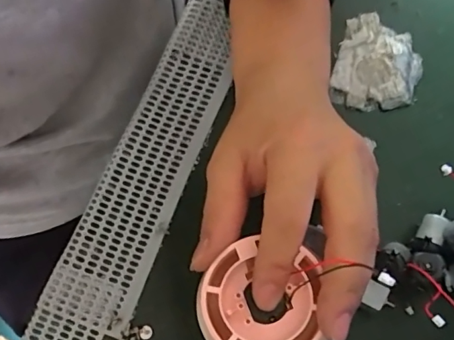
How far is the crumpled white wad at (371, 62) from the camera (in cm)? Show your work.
Opposite edges: (372, 11), (372, 110)
Actual size ≈ 6.4 cm
Size in the image = 110 - 11 = 99 px
Focal length ≈ 490 px
Distance from the camera = focal length × actual size / size in the image = 490 × 6.4 / 99 = 31.7 cm
